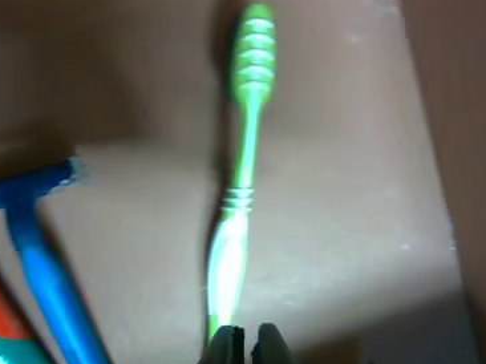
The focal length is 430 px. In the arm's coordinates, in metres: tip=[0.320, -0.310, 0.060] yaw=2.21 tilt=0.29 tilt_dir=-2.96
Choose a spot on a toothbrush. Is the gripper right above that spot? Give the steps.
Toothbrush: pixel (242, 181)
Going straight down, the gripper lands at: (214, 257)
Error right in the picture ≈ 0.009 m
Error up in the picture ≈ 0.028 m
Picture right, in the arm's axes = (cos(yaw), sin(yaw)) = (cos(2.21), sin(2.21)) = (-0.597, 0.803)
Picture up, in the arm's axes = (-sin(yaw), cos(yaw)) = (-0.803, -0.597)
Move = error right * picture right + error up * picture up = 0.009 * (-0.597, 0.803) + 0.028 * (-0.803, -0.597) = (-0.028, -0.009) m
Goal = tip + move = (0.320, -0.310) + (-0.028, -0.009) = (0.292, -0.319) m
Length of the move = sqrt((-0.028)^2 + (-0.009)^2) = 0.029 m
Lined up (within 0.02 m)? 0.029 >= 0.02, so no
